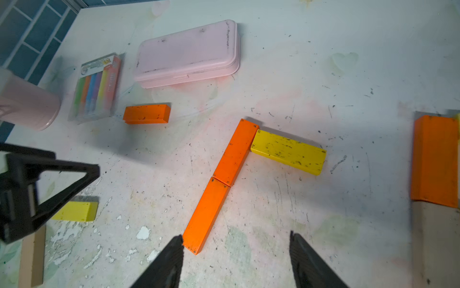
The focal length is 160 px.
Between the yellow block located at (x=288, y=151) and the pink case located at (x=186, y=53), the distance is 22.7 cm.
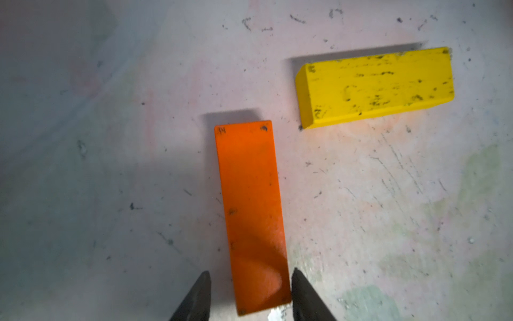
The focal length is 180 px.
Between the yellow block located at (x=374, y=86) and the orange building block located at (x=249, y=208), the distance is 8.8 cm.
